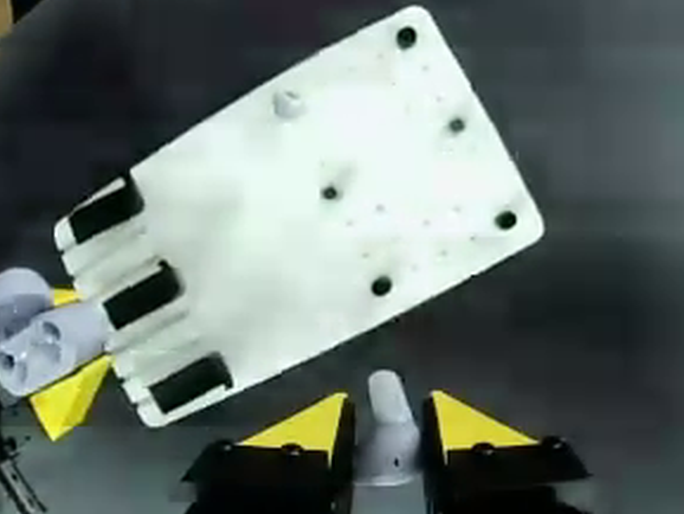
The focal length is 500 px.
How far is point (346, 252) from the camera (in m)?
0.290
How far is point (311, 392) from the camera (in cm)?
29.9
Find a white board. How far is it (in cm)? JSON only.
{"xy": [351, 190], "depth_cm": 29.0}
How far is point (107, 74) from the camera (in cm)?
30.2
